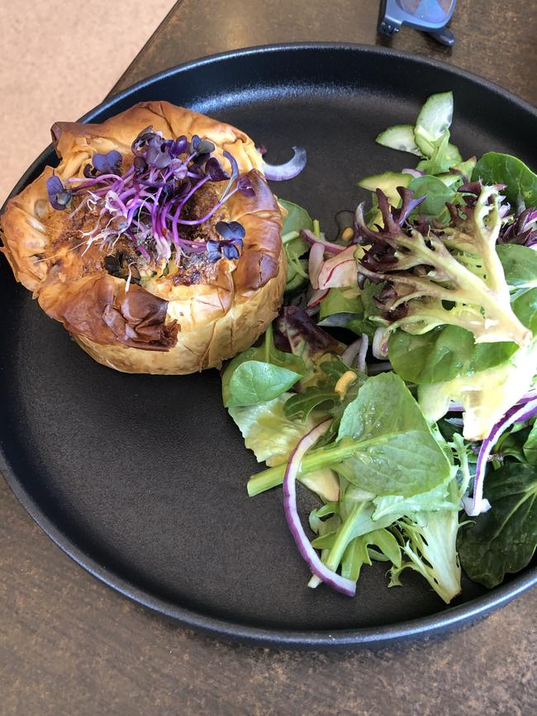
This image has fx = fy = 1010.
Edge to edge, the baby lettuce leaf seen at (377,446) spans 2.0 inches.
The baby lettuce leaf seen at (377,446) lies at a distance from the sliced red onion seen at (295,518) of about 1.6 inches.
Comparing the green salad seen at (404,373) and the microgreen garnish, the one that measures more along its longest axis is the green salad.
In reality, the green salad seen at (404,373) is 4.4 inches wide.
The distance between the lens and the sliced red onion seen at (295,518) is 14.7 inches.
